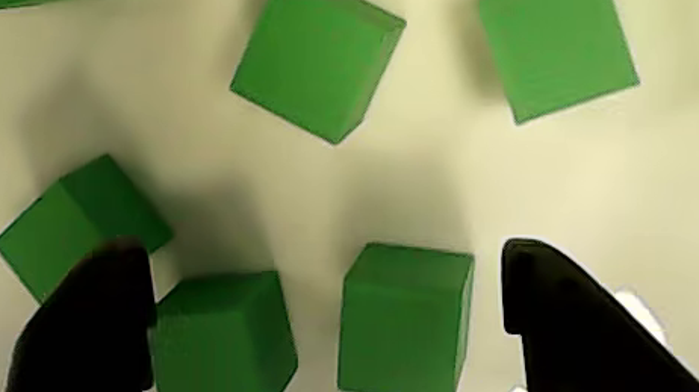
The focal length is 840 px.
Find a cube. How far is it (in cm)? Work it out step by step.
Location: (406, 300)
Edge pixels: (343, 316), (466, 330)
Size in the image = sqrt((466 - 343)^2 + (330 - 316)^2) = 124 px
True size: about 2.2 cm
Depth = focal length * true size / size in the image = 840 * 2.2 / 124 = 14.9 cm
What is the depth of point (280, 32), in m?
0.142
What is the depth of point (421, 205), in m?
0.160
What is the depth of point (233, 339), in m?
0.147
